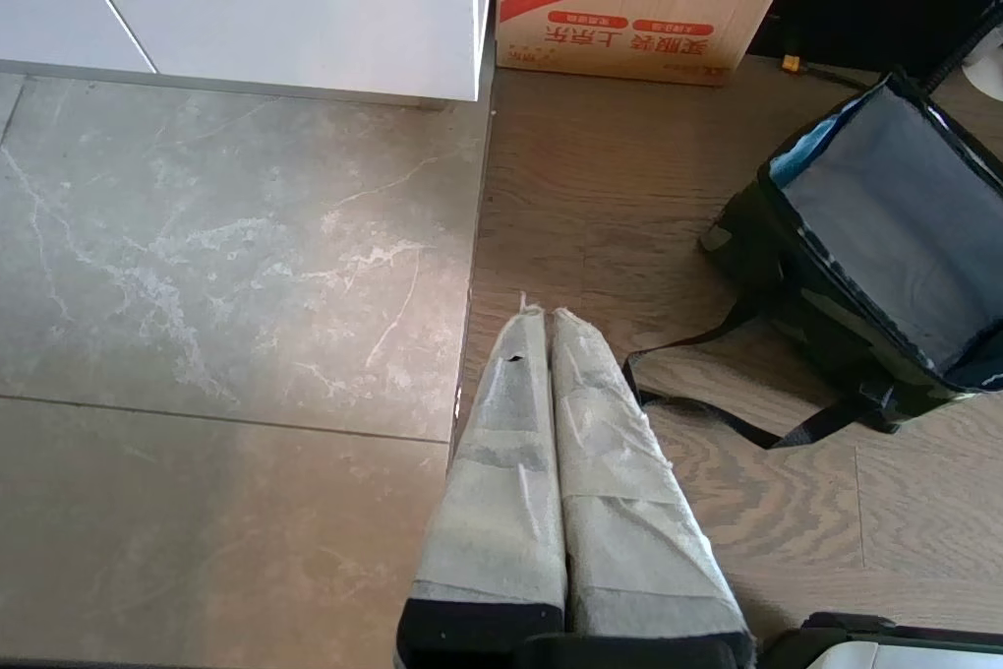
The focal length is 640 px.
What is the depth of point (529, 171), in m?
0.809
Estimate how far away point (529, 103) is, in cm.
84.3
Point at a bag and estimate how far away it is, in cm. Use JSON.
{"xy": [889, 247], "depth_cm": 75.6}
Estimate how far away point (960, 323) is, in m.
0.725
